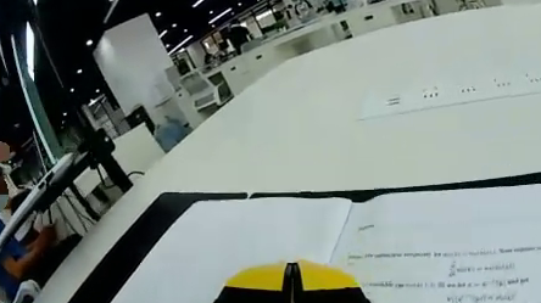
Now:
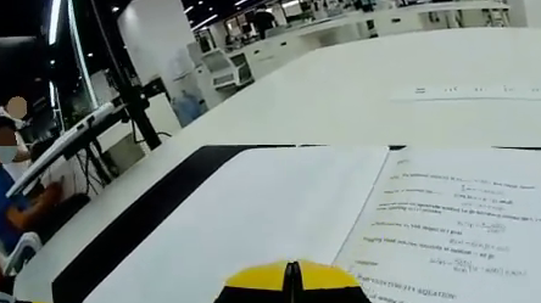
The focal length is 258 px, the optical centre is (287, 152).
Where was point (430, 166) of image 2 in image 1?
[404, 224]
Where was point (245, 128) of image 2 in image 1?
[206, 168]
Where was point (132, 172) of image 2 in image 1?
[106, 218]
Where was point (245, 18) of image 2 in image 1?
[221, 35]
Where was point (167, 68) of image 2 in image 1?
[148, 96]
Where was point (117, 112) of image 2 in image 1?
[80, 161]
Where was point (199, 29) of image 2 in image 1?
[176, 52]
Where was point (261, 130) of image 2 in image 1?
[219, 171]
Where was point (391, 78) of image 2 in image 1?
[361, 87]
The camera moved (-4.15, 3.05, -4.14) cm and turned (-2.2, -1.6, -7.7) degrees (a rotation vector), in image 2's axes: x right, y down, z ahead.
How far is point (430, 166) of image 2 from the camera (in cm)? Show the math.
In image 1: (404, 224)
Lens distortion: too large to triangulate
Depth by eye ~ 16.0 cm
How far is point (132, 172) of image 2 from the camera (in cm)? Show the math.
In image 1: (106, 218)
Lens distortion: too large to triangulate
Depth by eye ~ 42.7 cm
